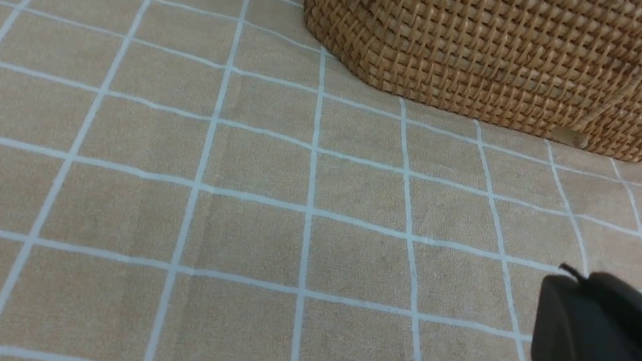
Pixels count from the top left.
Work out how far pixel 505,182 is from the camera's viewpoint.
Answer: 32.4 cm
Distance of pixel 98,338 from the lens?
Answer: 19.5 cm
Tell me which of pixel 193,131 and pixel 434,138 sits nearer to the lens.
Answer: Pixel 193,131
dist pixel 98,338 to pixel 205,335?
Answer: 3.4 cm
Which of pixel 205,335 and pixel 481,148 is at the greater distance from the camera?
Answer: Pixel 481,148
Tell me how far into the scene pixel 180,343 sits, measured from the camera.
Answer: 20.2 cm
Measure how far pixel 505,182 and pixel 193,131 are from each other.
Answer: 17.5 cm
